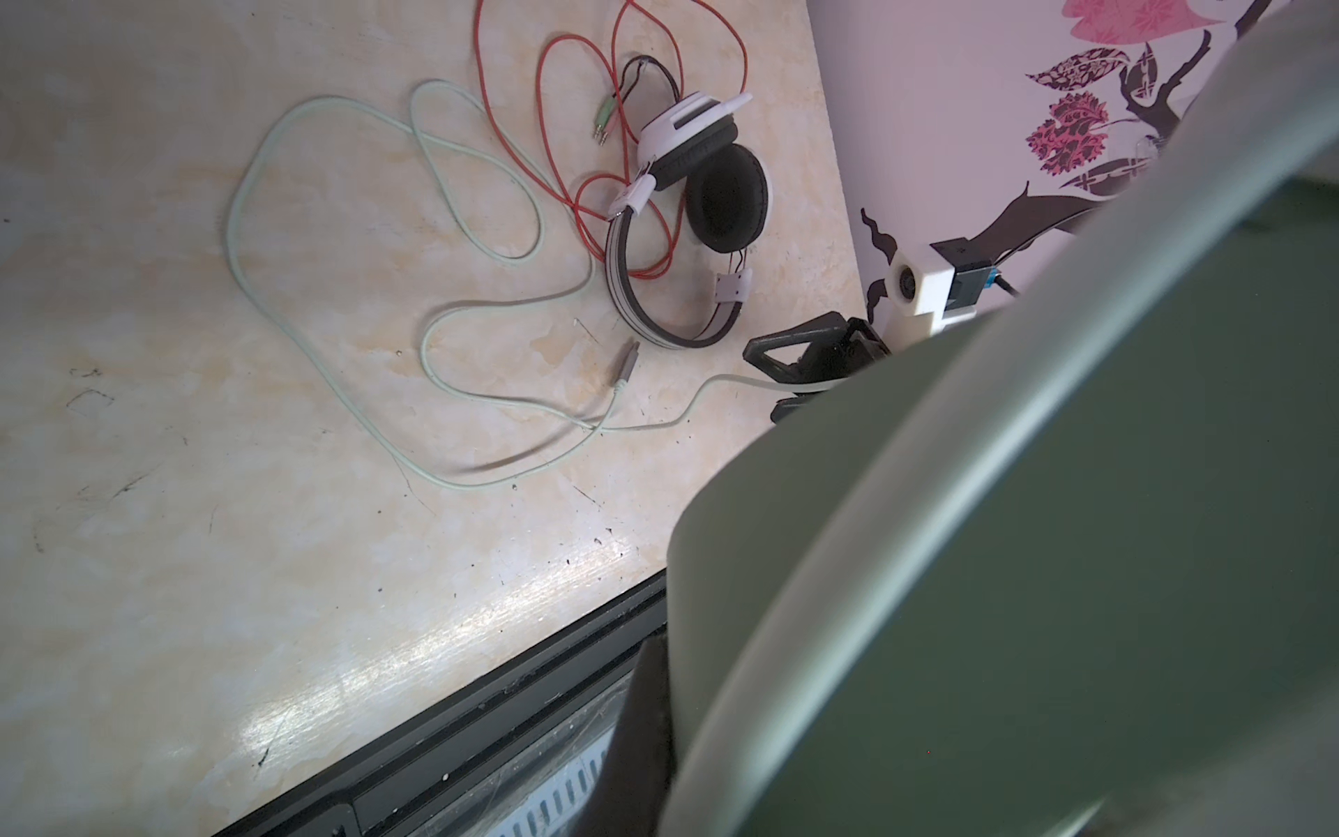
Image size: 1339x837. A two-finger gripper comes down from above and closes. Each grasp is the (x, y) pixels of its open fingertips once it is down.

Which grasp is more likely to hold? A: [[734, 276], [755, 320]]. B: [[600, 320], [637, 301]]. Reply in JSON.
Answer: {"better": "B", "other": "finger_hits_object"}

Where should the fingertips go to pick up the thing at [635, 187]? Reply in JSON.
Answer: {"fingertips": [[679, 324], [704, 368]]}

